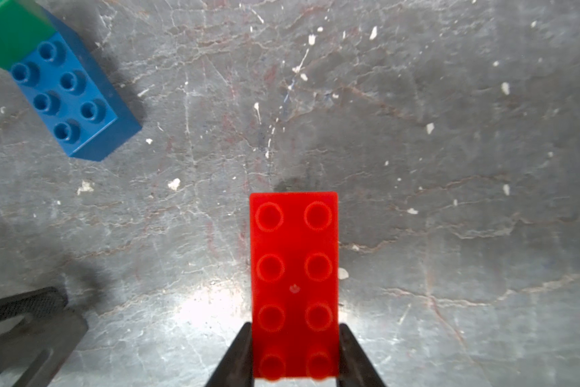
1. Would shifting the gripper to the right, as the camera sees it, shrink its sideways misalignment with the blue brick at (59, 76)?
no
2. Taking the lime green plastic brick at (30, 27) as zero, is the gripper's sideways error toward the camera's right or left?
right
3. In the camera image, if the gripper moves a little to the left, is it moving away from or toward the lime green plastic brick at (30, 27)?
toward
